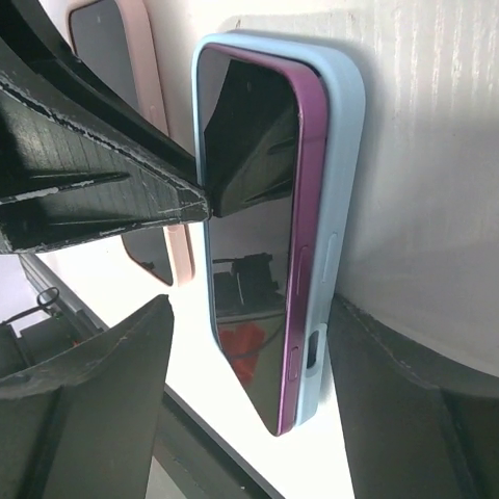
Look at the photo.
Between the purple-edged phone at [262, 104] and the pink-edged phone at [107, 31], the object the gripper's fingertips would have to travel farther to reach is the pink-edged phone.
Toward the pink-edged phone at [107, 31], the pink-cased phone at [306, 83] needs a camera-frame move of 8 centimetres to the left, 6 centimetres up and 8 centimetres forward.
